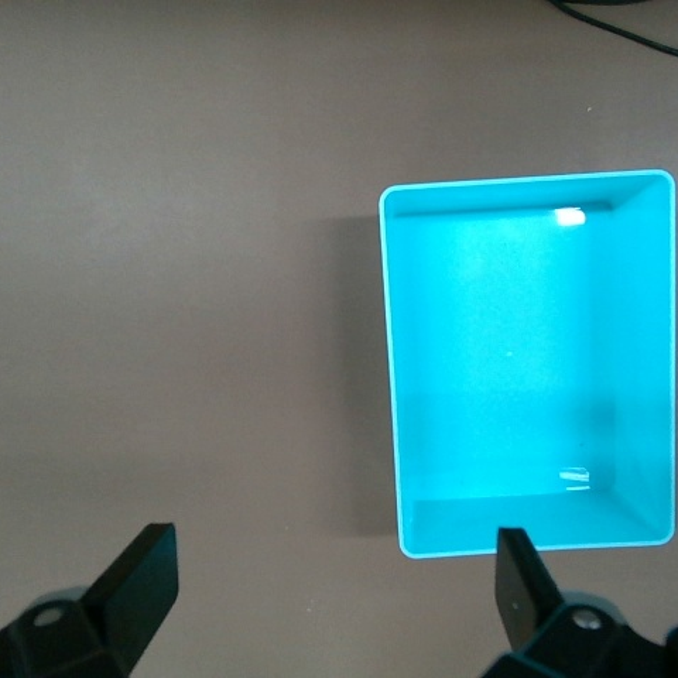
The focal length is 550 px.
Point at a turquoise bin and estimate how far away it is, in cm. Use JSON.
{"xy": [531, 353], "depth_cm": 54.9}
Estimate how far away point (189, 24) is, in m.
0.522
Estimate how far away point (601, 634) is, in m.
0.100
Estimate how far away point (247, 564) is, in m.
0.584
